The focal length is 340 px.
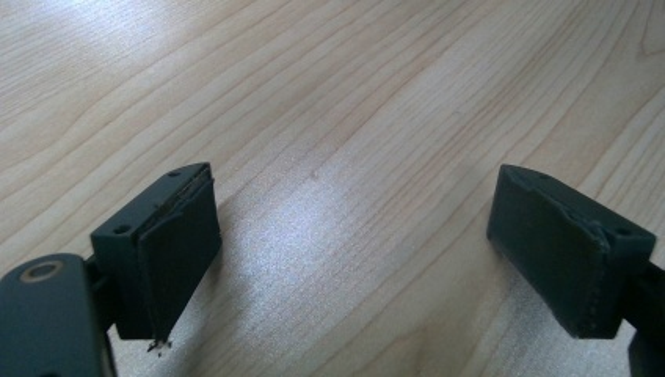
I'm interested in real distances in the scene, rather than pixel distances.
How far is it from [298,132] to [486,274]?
76 mm

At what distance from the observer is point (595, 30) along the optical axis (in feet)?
0.476

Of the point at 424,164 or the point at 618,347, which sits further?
the point at 424,164

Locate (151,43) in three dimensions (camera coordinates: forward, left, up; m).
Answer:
(0.134, 0.071, 0.058)

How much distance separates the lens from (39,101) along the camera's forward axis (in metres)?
0.121

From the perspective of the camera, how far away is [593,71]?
13.6 centimetres

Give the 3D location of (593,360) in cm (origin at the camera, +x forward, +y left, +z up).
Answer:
(8.8, -6.9, -4.5)

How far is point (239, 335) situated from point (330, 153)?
0.063 metres

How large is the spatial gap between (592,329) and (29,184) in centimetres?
15.5

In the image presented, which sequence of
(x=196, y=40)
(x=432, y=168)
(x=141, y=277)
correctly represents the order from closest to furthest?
1. (x=141, y=277)
2. (x=432, y=168)
3. (x=196, y=40)

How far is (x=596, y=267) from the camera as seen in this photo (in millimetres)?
61

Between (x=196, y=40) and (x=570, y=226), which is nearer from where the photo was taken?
(x=570, y=226)

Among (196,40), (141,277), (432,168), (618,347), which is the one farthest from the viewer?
(196,40)

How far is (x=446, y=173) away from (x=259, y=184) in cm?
6.2

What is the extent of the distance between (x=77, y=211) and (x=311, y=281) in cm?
7.6

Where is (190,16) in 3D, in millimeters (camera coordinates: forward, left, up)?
(141, 59, 72)

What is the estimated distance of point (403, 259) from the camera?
0.335ft

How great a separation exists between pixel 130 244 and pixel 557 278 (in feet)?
0.279

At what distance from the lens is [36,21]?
0.137 meters

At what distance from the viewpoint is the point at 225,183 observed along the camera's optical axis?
0.363 feet

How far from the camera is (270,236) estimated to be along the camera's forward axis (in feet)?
0.340

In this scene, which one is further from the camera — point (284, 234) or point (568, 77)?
point (568, 77)

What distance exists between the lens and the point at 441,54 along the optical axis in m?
0.137
